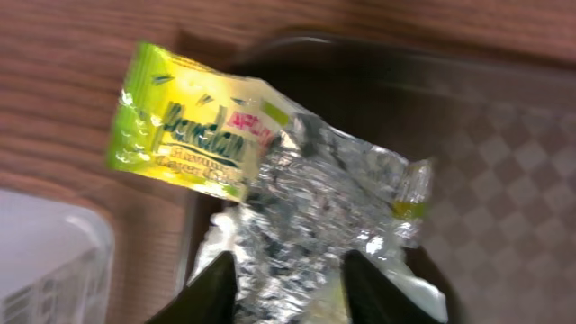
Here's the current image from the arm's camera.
The real-world distance between the surface at (114, 182) and the surface at (319, 24) is approximately 5.2 inches.
The distance separating the surface at (424, 278) and the surface at (310, 46) is roughly 5.1 inches.
Relative to the camera, the surface at (456, 248) sits at a depth of 5.7 inches.
Along the camera's viewing axis, the surface at (319, 24) is 5.7 inches out.
Measured point to point, the surface at (29, 145) and the surface at (456, 248) are 9.1 inches apart.
In this image, the depth of the surface at (310, 46) is roughly 5.6 inches.
The camera is separated from the surface at (424, 278) by 5.7 inches.
